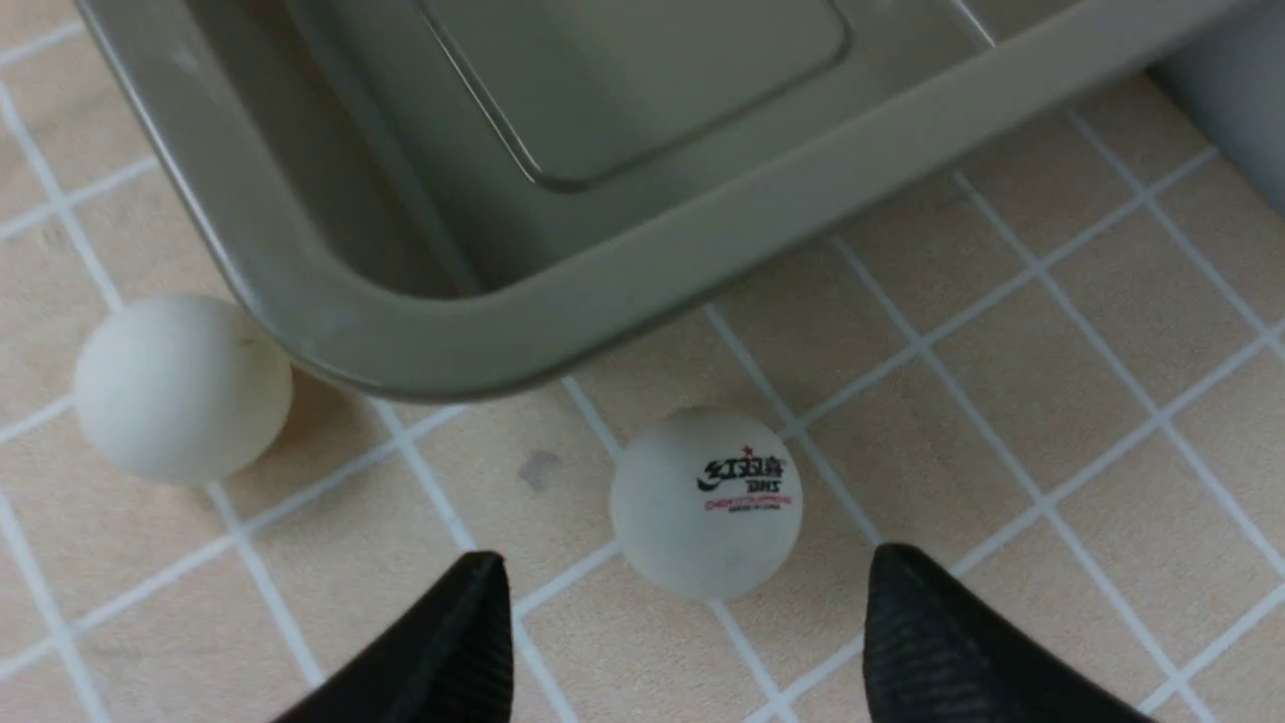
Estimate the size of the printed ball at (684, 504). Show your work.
True size ≈ 3.9 cm
Edges: (610, 504), (801, 504)
Apparent size = 801 - 610 = 191 px
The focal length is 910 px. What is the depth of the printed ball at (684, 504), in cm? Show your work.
Depth = focal length · true size / apparent size = 910 · 3.9 / 191 = 18.6 cm
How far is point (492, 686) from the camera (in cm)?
10.4
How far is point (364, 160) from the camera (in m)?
0.227
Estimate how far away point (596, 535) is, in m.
0.209
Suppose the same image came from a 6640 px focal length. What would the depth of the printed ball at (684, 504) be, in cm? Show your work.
Depth = focal length · true size / apparent size = 6640 · 3.9 / 191 = 135.6 cm
